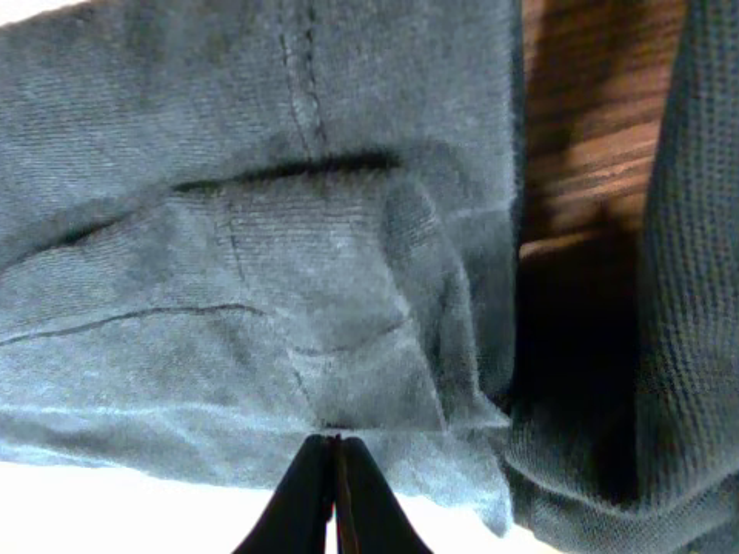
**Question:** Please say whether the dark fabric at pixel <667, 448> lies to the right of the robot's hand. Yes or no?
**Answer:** Yes

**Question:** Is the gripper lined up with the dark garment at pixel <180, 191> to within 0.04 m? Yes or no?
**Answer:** No

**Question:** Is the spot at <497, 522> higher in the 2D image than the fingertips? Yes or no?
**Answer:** No

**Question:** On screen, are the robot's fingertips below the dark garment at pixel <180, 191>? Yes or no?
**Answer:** Yes

